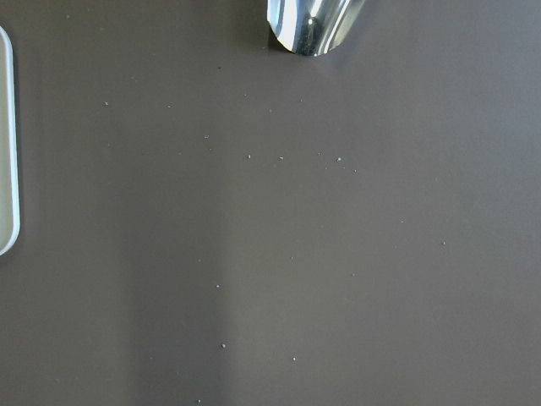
Operator: Estimate how far from the lens pixel x=130, y=172 is. In metres, please. Roughly is fine. Reply in plain English.
Robot: The range from the camera to pixel x=130, y=172 is 0.36 meters.
Operator: What's the range from the camera to pixel x=303, y=213, in metres? Roughly is fine. Reply in plain English.
Robot: Along the camera's viewing axis, pixel x=303, y=213 is 0.35 meters out.
Operator: Please report the distance between the lens and pixel x=226, y=253. In metres, please. Roughly is fine. Reply in plain English.
Robot: The z-distance from the camera to pixel x=226, y=253 is 0.36 meters.
Operator: What's the range from the camera to pixel x=404, y=211, in metres? Roughly is fine. Reply in plain English.
Robot: The distance from the camera to pixel x=404, y=211 comes out to 0.35 meters.
